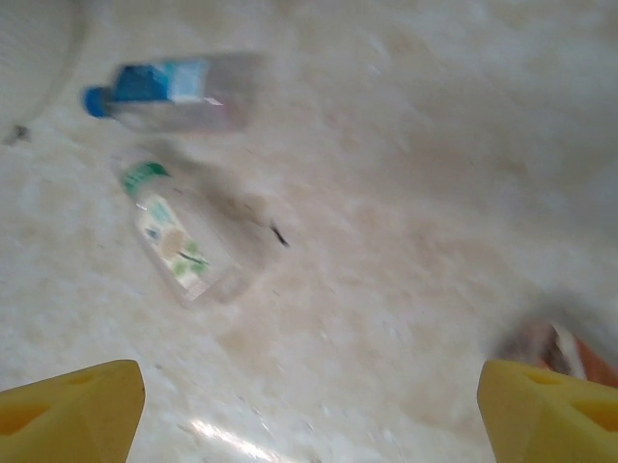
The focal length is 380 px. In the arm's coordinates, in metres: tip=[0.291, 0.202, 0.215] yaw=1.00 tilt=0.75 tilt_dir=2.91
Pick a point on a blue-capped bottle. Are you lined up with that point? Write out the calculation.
Blue-capped bottle: at (203, 92)
Spot straight below the gripper: (391, 347)
Gap right in the image ≈ -0.135 m
Gap up in the image ≈ 0.203 m
Image right, in the arm's axes = (cos(yaw), sin(yaw)) = (cos(1.00), sin(1.00)) = (0.540, 0.841)
Image up, in the arm's axes = (-sin(yaw), cos(yaw)) = (-0.841, 0.540)
Move = gap right * image right + gap up * image up = -0.135 * (0.540, 0.841) + 0.203 * (-0.841, 0.540) = (-0.244, -0.004) m
Target = tip + move = (0.291, 0.202) + (-0.244, -0.004) = (0.047, 0.198) m
Distance to move = sqrt((-0.244)^2 + (-0.004)^2) = 0.244 m
Lined up (within 0.02 m)? 0.244 >= 0.02, so no
